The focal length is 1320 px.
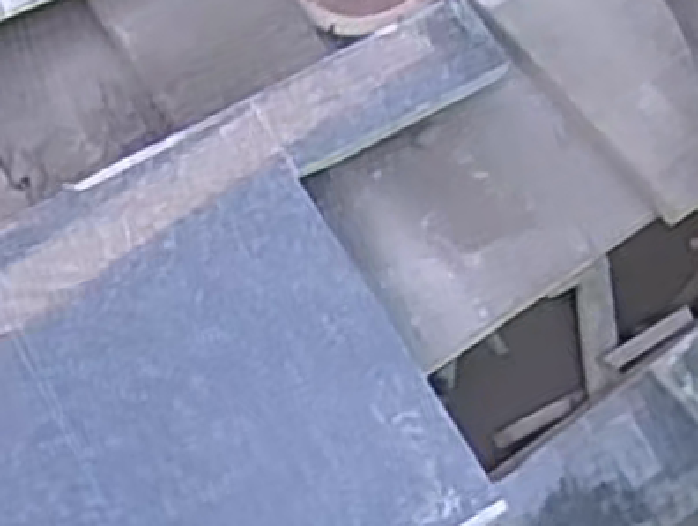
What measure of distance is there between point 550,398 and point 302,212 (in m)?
0.838

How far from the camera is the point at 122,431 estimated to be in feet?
2.086

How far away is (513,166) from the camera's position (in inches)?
29.25

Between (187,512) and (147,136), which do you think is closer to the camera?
(187,512)

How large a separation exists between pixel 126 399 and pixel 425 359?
16.5cm

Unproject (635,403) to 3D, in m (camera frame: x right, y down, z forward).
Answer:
(0.298, 0.146, 1.398)

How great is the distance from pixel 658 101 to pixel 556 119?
56 millimetres

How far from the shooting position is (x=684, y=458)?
1412 mm

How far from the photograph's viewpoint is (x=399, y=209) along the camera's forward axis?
0.733 metres

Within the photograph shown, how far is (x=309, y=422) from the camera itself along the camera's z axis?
0.648 m

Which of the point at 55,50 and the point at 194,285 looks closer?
the point at 194,285

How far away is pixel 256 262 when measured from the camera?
67.4 centimetres

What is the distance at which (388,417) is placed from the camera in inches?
25.62

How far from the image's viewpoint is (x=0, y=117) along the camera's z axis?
716mm

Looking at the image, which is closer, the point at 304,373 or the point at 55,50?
the point at 304,373

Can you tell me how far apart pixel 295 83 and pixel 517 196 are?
137 mm

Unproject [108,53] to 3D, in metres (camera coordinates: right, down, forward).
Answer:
(-0.136, -0.118, 0.740)

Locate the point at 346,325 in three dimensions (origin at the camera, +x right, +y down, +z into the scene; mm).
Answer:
(-1, 32, 667)

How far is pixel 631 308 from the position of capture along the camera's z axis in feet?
4.913

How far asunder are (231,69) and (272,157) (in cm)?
7.5
